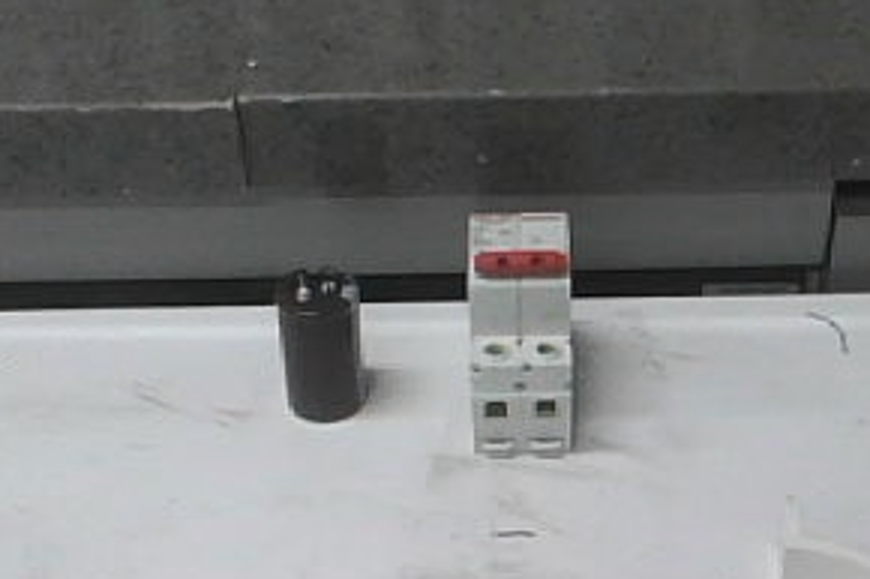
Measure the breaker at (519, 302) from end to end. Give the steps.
Actual span ≈ 8.4 cm
Opposite edges: (517, 213), (524, 450)
Apparent span = √((524 - 517)² + (450 - 213)²) = 237 px
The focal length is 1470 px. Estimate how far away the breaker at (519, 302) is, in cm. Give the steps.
Depth = focal length · actual span / apparent span = 1470 · 8.4 / 237 = 52.1 cm
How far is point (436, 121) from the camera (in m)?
0.547
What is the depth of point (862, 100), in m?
0.531
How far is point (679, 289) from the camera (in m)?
0.607
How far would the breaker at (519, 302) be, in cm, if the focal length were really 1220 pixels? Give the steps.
Depth = focal length · actual span / apparent span = 1220 · 8.4 / 237 = 43.2 cm
